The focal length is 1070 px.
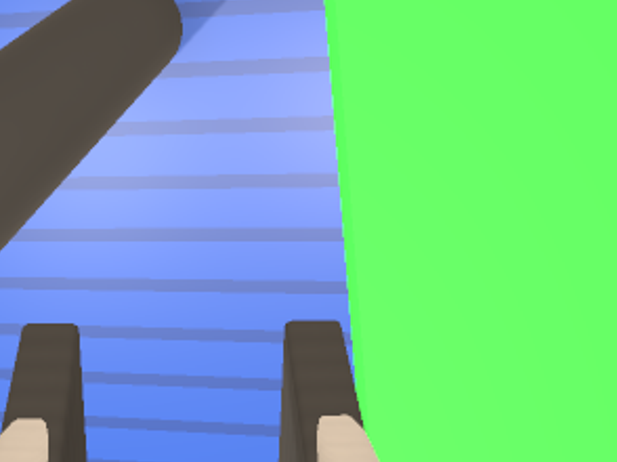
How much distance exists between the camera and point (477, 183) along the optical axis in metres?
0.175

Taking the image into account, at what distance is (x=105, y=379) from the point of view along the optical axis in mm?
1027

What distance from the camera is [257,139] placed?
2.931ft

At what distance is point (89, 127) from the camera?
0.657 metres

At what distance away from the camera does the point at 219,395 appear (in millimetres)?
1014

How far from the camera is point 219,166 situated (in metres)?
0.910
